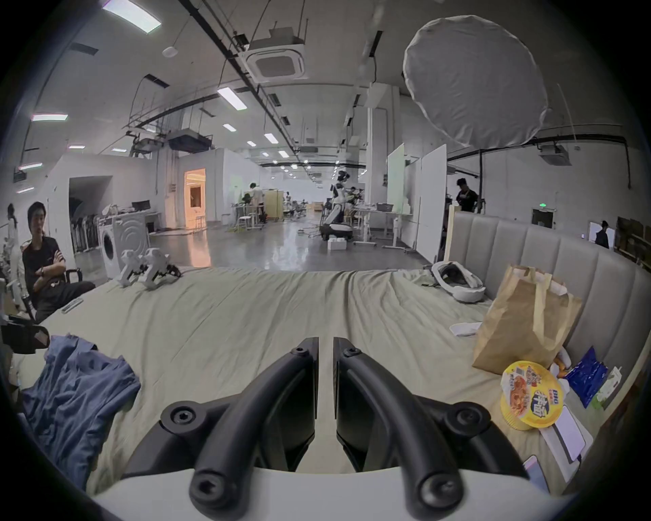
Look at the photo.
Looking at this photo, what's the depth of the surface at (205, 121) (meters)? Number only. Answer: 4.666
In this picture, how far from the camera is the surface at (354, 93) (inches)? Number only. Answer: 176.2
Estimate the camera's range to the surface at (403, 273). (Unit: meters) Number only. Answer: 0.936
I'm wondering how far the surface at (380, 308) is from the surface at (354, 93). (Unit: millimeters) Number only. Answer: 6648
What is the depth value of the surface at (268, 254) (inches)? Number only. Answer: 127.0
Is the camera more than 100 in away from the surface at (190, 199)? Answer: Yes.
